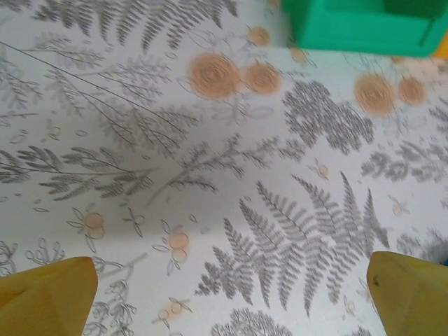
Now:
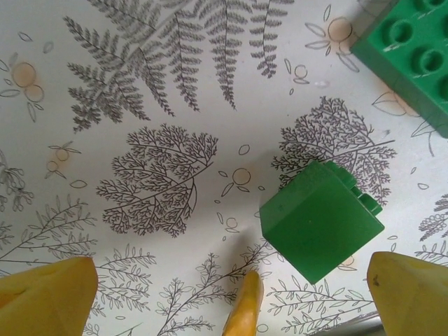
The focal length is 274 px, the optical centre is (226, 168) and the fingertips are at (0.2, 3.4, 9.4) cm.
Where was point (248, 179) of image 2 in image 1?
out of view
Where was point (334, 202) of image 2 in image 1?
out of view
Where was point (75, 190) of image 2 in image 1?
out of view
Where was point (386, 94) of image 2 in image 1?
out of view
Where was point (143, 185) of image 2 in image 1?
out of view
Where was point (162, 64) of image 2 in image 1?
[273, 270]
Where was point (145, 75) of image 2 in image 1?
[260, 273]
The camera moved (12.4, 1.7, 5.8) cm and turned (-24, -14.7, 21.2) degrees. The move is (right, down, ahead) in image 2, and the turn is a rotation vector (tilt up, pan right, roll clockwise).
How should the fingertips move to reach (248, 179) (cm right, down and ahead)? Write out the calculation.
Match in image 1: out of view, so can't triangulate
Depth ≈ 14.0 cm
Right of the camera = (x − centre x) × depth ÷ focal length = (248 − 226) × 14.0 ÷ 274 = 1.1 cm
Down from the camera = (y − centre y) × depth ÷ focal length = (179 − 168) × 14.0 ÷ 274 = 0.6 cm
Offset = (right, down, depth) − fingertips = (1.1, 0.6, 14.0) − (0.2, 3.4, 9.4) = (0.9, -2.8, 4.6) cm
Between the fingers? no
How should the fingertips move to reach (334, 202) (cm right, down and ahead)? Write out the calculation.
Match in image 1: out of view, so can't triangulate
Depth ≈ 11.0 cm
Right of the camera = (x − centre x) × depth ÷ focal length = (334 − 226) × 11.0 ÷ 274 = 4.3 cm
Down from the camera = (y − centre y) × depth ÷ focal length = (202 − 168) × 11.0 ÷ 274 = 1.4 cm
Offset = (right, down, depth) − fingertips = (4.3, 1.4, 11.0) − (0.2, 3.4, 9.4) = (4.1, -2.0, 1.6) cm
Between the fingers? no
